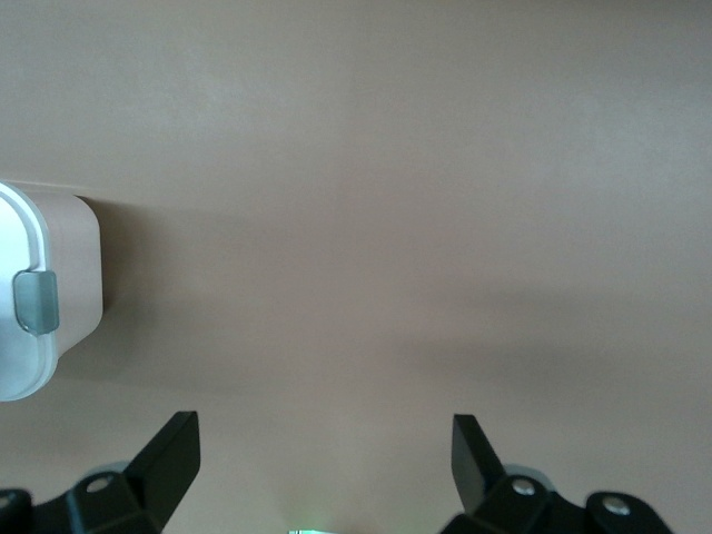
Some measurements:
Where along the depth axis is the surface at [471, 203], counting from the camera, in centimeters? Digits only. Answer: 55.2
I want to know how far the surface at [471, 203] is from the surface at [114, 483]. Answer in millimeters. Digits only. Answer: 508
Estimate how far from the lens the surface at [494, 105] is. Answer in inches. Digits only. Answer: 20.7
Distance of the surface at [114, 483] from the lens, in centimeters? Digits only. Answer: 10.9
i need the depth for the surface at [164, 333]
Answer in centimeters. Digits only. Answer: 59.6
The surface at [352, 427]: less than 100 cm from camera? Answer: Yes.
